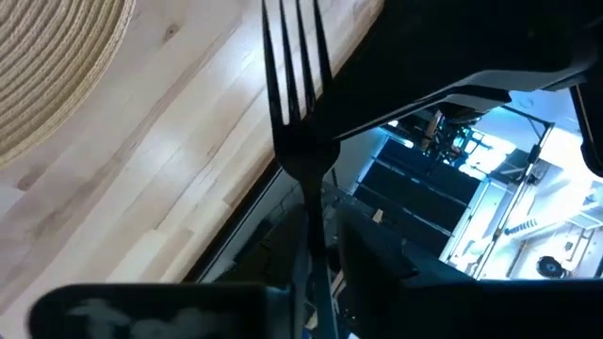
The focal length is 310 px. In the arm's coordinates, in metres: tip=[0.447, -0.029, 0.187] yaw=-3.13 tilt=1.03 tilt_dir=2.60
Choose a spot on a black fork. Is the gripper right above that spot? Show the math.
Black fork: at (300, 141)
Going straight down, the gripper lands at: (56, 62)
Offset right in the picture ≈ 0.014 m
Offset up in the picture ≈ 0.015 m, after correcting for the viewing angle (in raw pixels, the point is below the landing spot)
Picture right, in the arm's axes = (cos(yaw), sin(yaw)) = (cos(-3.13), sin(-3.13)) = (-1.000, -0.012)
Picture up, in the arm's axes = (-sin(yaw), cos(yaw)) = (0.012, -1.000)
Move = offset right × picture right + offset up × picture up = 0.014 × (-1.000, -0.012) + 0.015 × (0.012, -1.000) = (-0.014, -0.015) m
Goal = tip + move = (0.447, -0.029) + (-0.014, -0.015) = (0.433, -0.044) m
Length of the move = √((-0.014)² + (-0.015)²) = 0.021 m
Lined up (within 0.02 m)? 0.021 ≥ 0.02, so no
